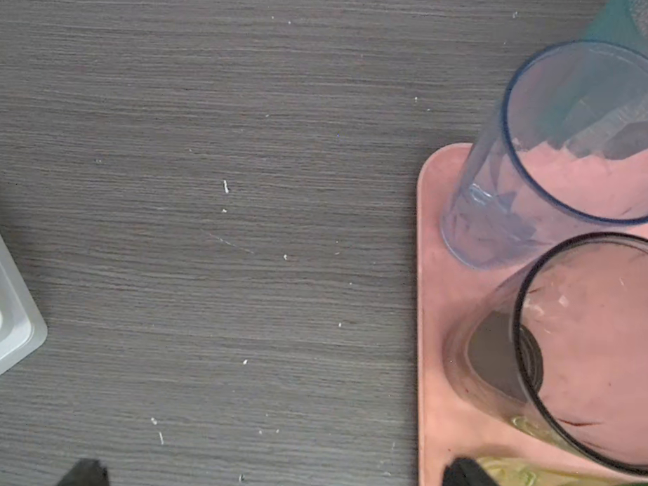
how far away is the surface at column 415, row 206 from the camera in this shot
0.354m.
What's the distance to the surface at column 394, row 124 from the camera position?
Roughly 0.370m from the viewpoint.
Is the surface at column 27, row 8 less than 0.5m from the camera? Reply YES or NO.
YES
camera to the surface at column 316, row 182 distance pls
Approximately 0.353m.
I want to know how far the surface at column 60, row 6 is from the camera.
The depth is 0.376m.
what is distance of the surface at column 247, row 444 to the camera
The surface at column 247, row 444 sits about 0.306m away.
